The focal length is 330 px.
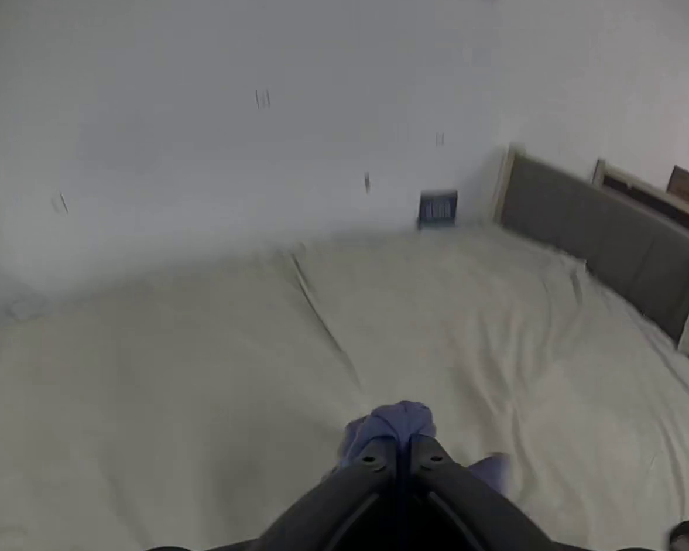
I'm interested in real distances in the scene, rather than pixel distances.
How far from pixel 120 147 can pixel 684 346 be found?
1.599m

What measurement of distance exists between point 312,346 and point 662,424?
0.769 m

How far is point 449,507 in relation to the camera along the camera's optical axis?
6.3 centimetres

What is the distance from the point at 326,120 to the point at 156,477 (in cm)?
94.9

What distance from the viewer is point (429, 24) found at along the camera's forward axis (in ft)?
2.787

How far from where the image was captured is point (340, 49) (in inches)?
32.52

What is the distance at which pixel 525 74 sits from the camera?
3.418 ft

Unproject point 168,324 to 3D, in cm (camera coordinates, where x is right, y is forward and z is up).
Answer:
(-40.6, 70.2, -10.6)

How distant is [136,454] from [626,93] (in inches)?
98.82

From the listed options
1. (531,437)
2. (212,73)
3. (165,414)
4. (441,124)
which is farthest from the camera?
(441,124)

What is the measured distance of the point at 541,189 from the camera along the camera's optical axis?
1.025m

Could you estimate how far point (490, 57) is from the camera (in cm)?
96.6

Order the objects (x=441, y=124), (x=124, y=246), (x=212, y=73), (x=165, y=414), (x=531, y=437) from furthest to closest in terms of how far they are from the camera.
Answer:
(x=441, y=124), (x=124, y=246), (x=212, y=73), (x=165, y=414), (x=531, y=437)

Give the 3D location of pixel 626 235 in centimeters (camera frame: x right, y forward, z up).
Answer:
(80.3, 72.5, 13.1)

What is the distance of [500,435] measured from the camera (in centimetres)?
45.9

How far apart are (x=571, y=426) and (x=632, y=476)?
0.161m

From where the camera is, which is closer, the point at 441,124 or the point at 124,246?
the point at 124,246

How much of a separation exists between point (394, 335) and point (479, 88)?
3.135 feet

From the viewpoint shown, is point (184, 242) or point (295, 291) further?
point (184, 242)

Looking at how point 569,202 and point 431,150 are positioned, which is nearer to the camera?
point 569,202

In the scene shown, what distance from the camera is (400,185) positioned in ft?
3.706

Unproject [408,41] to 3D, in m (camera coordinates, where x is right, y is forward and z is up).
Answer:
(0.171, 0.868, 0.733)

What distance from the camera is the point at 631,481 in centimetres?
35.1
